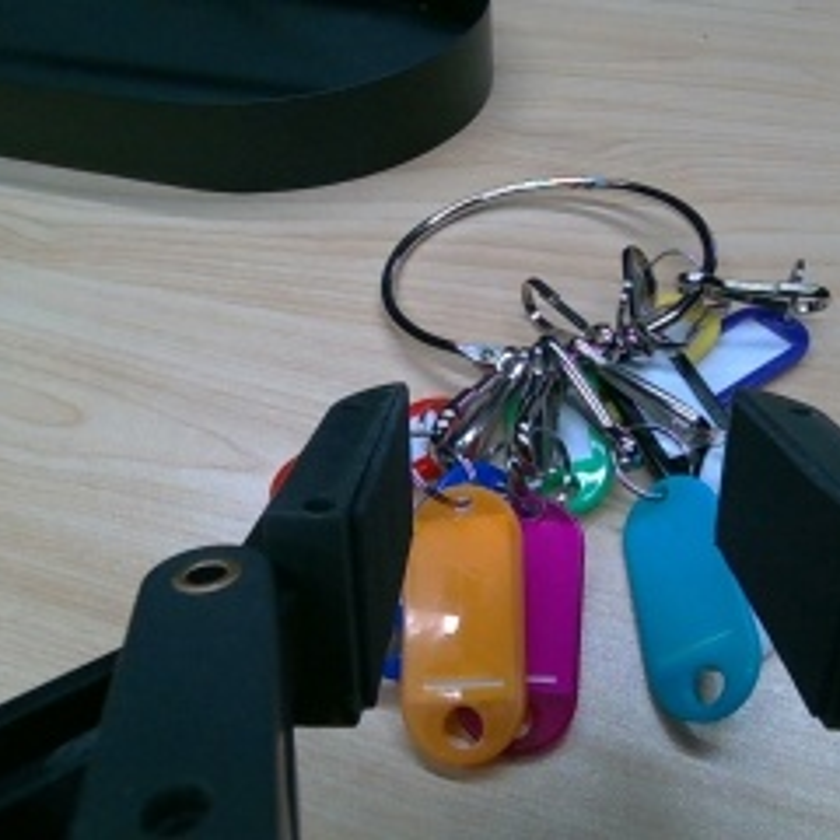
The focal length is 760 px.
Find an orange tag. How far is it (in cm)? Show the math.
Pixel: (463, 694)
Edges: (462, 488), (462, 764)
Span in pixels = 764 − 488 = 276 px
True span ≈ 4.7 cm
Distance from the camera = focal length × true span / span in pixels = 760 × 4.7 / 276 = 12.9 cm
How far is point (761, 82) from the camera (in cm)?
28.8
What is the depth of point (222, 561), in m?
0.070
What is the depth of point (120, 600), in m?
0.149
